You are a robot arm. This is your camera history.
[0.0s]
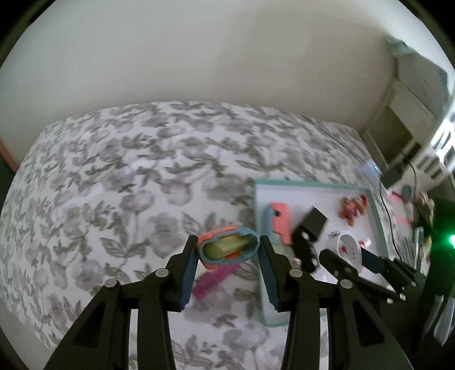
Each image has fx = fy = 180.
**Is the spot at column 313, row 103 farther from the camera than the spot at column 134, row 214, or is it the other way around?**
The spot at column 313, row 103.

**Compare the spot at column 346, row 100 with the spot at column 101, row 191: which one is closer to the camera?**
The spot at column 101, row 191.

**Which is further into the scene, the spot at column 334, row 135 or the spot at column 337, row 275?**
The spot at column 334, row 135.

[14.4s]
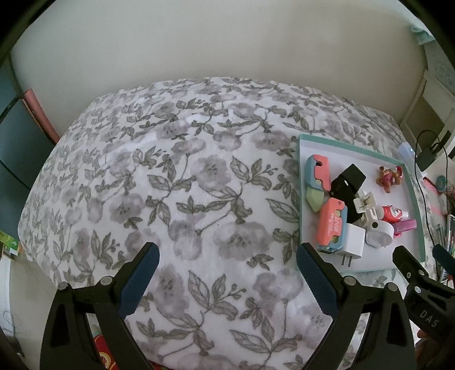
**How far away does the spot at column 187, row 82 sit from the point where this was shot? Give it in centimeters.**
About 47.1 cm.

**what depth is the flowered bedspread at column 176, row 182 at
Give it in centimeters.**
About 28.8 cm.

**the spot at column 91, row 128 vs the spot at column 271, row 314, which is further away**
The spot at column 91, row 128.

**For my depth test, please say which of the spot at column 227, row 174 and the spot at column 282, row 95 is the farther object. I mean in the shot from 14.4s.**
The spot at column 282, row 95.

